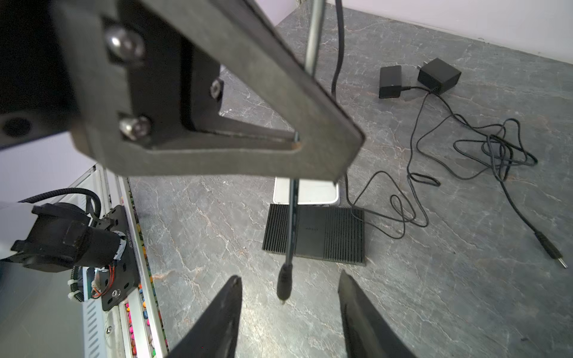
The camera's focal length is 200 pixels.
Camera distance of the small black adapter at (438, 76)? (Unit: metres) 0.326 metres.
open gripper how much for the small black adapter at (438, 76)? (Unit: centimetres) 5.8 centimetres.
